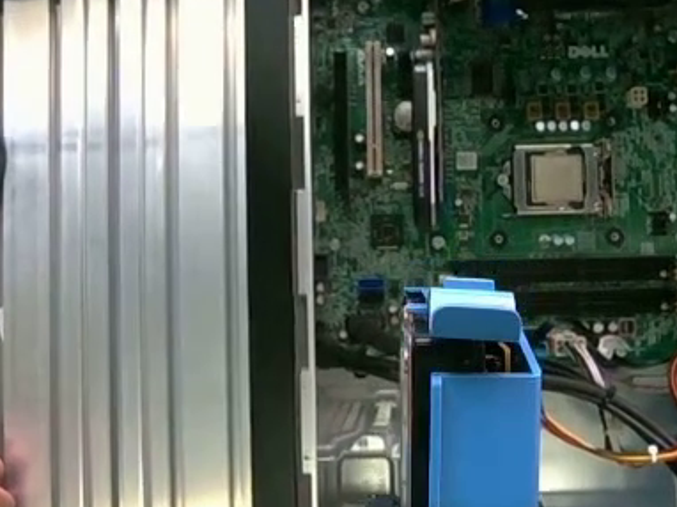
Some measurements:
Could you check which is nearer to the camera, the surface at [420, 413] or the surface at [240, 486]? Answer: The surface at [420, 413] is closest.
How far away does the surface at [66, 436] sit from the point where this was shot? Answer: Close to 486 mm.
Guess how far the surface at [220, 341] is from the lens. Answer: 472 mm.
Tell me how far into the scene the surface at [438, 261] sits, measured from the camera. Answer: Depth: 443 mm.
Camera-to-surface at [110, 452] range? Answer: It's roughly 482 mm from the lens.
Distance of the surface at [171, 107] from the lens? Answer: I'd say 486 mm.
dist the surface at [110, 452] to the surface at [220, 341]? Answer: ~105 mm
